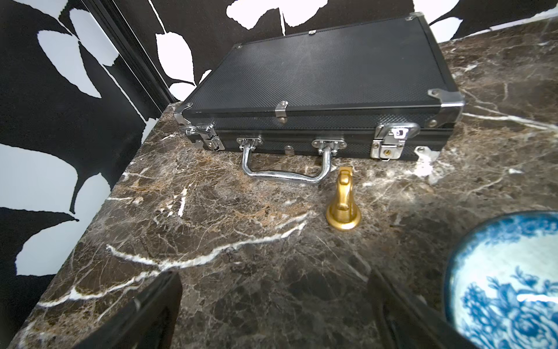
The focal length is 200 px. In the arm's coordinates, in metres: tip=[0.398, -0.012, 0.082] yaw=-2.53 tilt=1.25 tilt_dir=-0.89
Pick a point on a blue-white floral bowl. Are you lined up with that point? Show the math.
Blue-white floral bowl: pixel (500, 282)
Going straight down, the gripper lands at: (295, 311)
Gap right in the image ≈ 0.126 m
Gap up in the image ≈ 0.005 m
Image right, in the arm's axes = (cos(yaw), sin(yaw)) = (cos(-2.53), sin(-2.53)) = (-0.819, -0.574)
Image up, in the arm's axes = (-sin(yaw), cos(yaw)) = (0.574, -0.819)
Move = gap right × image right + gap up × image up = 0.126 × (-0.819, -0.574) + 0.005 × (0.574, -0.819) = (-0.100, -0.076) m
New position = tip + move = (0.398, -0.012) + (-0.100, -0.076) = (0.298, -0.088) m
Length of the move = √((-0.100)² + (-0.076)²) = 0.126 m
Lined up (within 0.02 m)? 0.126 ≥ 0.02, so no
